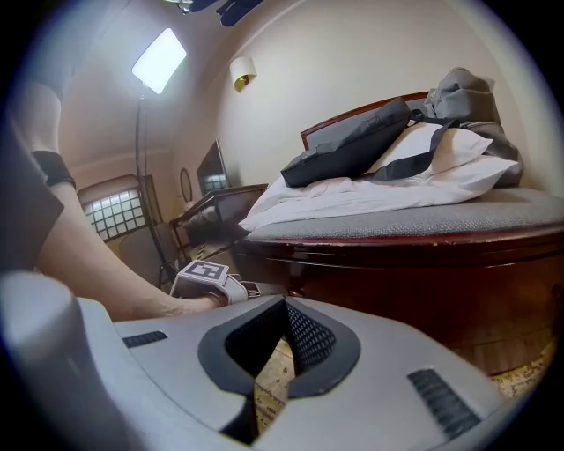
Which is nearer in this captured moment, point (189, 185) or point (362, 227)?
point (362, 227)

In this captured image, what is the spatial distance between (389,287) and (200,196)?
248.3 cm

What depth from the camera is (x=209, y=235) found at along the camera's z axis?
40.20 inches

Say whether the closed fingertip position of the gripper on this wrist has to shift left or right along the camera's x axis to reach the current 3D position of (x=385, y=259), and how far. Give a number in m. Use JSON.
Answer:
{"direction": "right", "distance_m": 0.134}

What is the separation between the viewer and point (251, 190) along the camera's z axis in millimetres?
894

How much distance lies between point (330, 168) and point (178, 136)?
3.272 metres

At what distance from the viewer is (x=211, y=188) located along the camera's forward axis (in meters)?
1.188

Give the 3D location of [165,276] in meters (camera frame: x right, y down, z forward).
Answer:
(-0.567, 0.227, 0.497)

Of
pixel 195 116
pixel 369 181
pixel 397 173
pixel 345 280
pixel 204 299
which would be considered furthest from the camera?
pixel 195 116

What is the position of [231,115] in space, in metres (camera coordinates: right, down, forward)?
(-0.498, -1.089, 1.006)

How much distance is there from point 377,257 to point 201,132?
2258 mm

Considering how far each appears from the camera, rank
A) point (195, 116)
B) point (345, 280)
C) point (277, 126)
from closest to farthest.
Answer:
point (345, 280)
point (277, 126)
point (195, 116)

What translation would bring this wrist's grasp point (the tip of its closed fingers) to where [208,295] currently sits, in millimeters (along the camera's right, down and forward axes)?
(-93, 36, 48)

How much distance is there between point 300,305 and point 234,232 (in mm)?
798

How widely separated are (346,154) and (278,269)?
0.344 m

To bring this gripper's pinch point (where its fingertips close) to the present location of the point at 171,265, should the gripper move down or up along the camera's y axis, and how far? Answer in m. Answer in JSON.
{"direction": "down", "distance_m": 0.123}

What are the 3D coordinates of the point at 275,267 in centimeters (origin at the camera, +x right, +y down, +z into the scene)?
(-1.6, 8.2, 27.6)

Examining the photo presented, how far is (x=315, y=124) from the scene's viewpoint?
62.6 centimetres

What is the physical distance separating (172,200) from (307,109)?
328.2cm

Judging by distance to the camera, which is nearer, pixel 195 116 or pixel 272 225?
pixel 272 225

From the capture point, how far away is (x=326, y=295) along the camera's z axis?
0.213 metres

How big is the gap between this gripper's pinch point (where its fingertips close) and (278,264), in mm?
161

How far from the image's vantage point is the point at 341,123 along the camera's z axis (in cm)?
52.9

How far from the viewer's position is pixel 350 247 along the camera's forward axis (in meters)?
0.167

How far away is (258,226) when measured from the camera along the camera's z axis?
448 millimetres

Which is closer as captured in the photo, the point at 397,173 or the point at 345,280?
the point at 345,280

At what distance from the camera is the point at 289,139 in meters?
0.757
